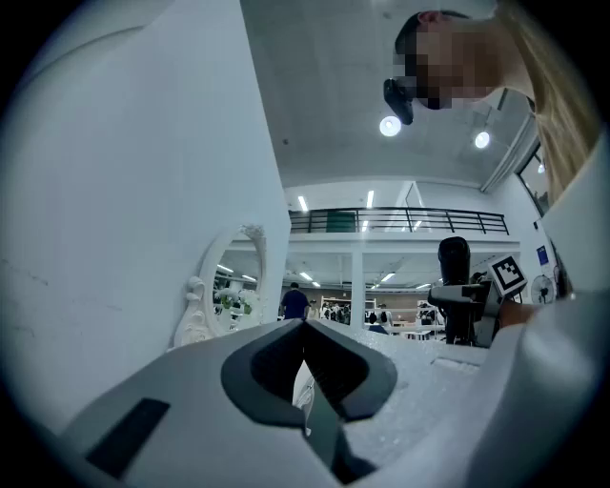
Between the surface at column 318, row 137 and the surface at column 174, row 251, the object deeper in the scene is the surface at column 318, row 137.
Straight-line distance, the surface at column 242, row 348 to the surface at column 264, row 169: 1.254 m.
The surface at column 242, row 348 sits 0.061 m from the camera.
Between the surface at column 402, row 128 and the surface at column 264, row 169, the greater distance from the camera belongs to the surface at column 402, row 128.
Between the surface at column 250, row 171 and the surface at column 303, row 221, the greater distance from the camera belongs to the surface at column 303, row 221.
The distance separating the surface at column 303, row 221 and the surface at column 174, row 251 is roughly 3.622 m.
